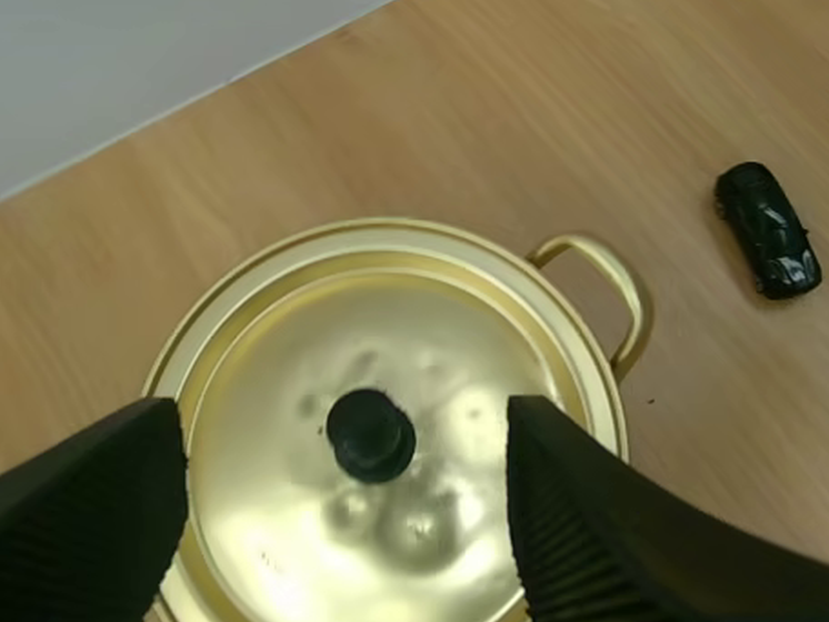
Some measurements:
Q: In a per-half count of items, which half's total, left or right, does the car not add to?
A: left
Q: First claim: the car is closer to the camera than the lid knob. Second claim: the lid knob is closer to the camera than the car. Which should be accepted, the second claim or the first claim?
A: the second claim
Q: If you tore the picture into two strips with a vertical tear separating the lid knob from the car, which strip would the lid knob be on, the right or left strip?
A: left
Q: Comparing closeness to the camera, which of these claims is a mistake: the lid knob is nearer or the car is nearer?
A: the car is nearer
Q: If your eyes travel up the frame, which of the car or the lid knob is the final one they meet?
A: the car
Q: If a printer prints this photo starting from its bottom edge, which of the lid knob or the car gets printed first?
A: the lid knob
